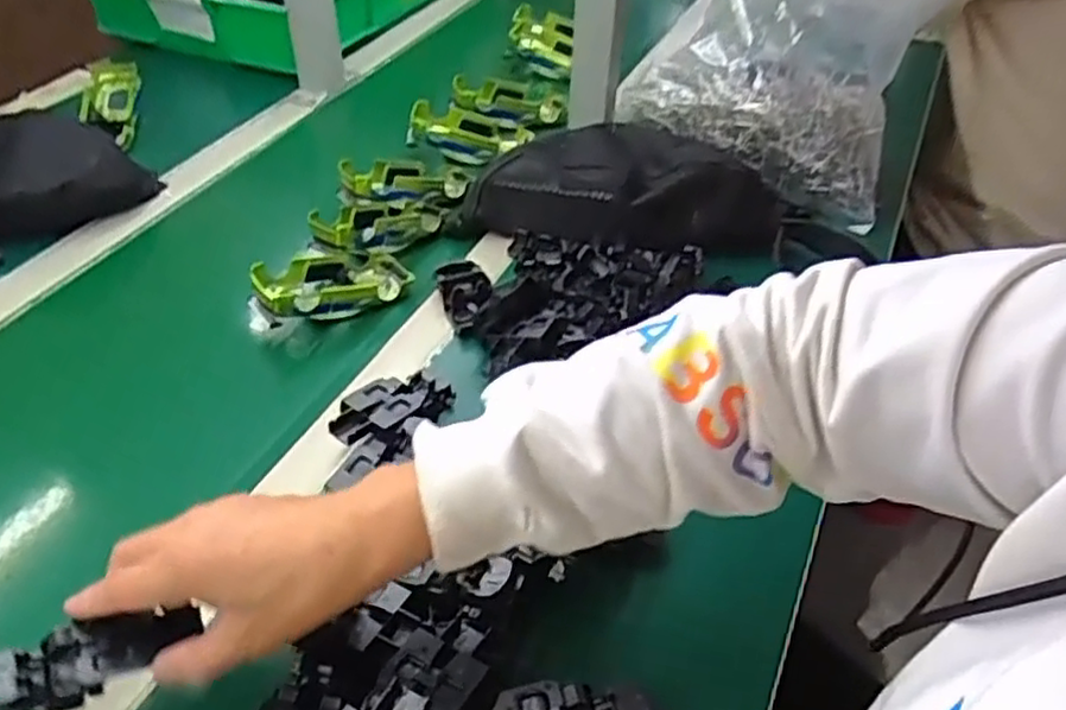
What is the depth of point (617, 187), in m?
0.690
